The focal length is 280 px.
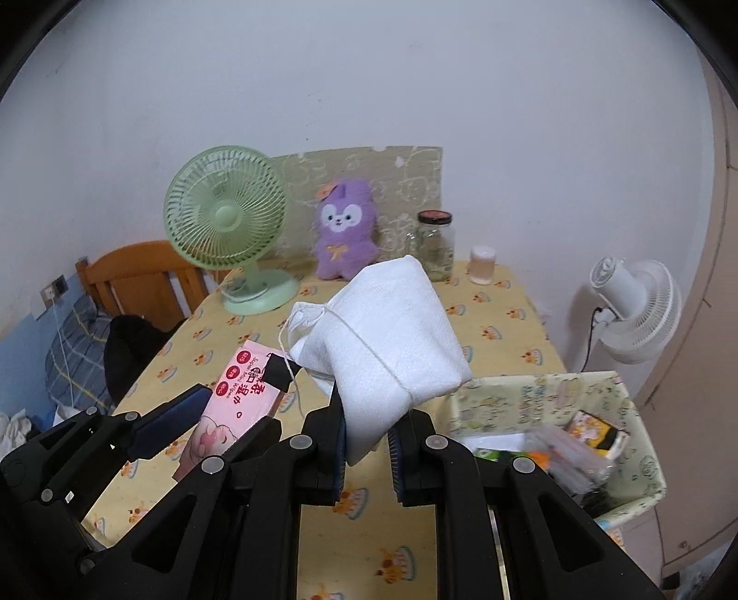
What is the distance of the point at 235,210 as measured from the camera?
38.9cm

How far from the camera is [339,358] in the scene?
0.348 feet

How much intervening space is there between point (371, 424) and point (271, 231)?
446 millimetres

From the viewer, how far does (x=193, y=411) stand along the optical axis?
0.389ft

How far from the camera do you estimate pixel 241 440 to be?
9.9 centimetres

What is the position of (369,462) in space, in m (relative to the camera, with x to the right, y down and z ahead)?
(0.003, 0.157, 0.278)

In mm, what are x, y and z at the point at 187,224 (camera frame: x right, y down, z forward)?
(-287, -148, 376)

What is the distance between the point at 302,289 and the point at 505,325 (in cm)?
41.6

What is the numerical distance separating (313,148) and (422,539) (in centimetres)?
71.7

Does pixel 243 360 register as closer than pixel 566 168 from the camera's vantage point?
Yes

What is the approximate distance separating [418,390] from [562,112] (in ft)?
2.452

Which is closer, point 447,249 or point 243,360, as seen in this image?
point 243,360

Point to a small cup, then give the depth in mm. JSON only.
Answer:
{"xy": [482, 265], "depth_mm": 559}

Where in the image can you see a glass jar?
(436, 244)

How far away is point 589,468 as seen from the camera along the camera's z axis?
154 millimetres

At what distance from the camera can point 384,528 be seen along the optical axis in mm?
214

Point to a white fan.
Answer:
(636,305)

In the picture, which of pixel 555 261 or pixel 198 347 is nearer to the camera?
pixel 198 347

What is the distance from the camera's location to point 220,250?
1.384 feet

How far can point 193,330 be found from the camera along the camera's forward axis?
1.644ft

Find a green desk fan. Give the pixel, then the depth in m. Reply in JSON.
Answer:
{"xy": [226, 217], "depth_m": 0.386}

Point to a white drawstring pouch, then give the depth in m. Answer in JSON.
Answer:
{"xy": [387, 342], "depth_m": 0.101}

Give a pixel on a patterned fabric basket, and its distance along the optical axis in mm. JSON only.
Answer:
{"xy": [544, 396], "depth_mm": 231}
